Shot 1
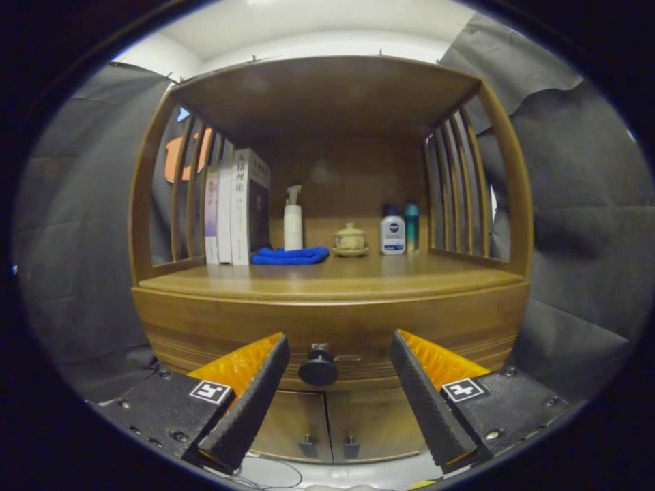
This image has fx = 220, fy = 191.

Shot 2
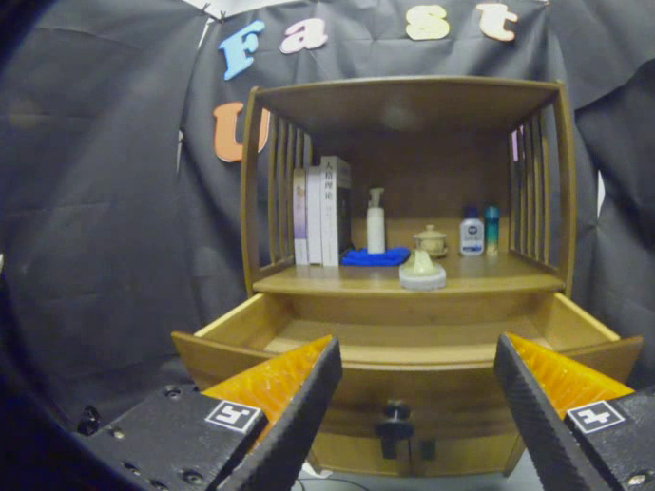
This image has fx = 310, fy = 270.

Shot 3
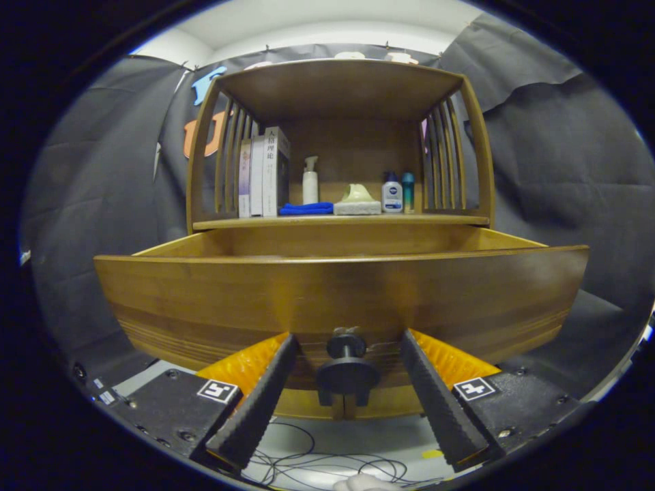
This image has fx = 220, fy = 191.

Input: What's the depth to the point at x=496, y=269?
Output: 4.8 inches
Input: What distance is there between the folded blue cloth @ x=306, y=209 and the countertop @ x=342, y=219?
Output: 8.8 inches
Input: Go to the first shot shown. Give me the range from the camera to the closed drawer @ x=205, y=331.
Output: 8.3 inches
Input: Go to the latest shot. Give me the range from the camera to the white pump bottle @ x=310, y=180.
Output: 24.2 inches
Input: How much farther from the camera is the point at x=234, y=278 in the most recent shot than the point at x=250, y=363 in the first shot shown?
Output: 1.2 inches
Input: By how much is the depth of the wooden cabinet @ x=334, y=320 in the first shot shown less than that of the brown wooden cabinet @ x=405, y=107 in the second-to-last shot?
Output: 13.0 inches
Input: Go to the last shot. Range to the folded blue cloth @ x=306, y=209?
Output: 21.0 inches
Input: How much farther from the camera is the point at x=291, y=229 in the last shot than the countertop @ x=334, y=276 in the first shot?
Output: 3.1 inches
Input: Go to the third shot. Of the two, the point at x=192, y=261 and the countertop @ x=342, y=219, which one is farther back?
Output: the countertop @ x=342, y=219
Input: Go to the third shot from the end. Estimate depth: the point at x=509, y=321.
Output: 7.5 inches
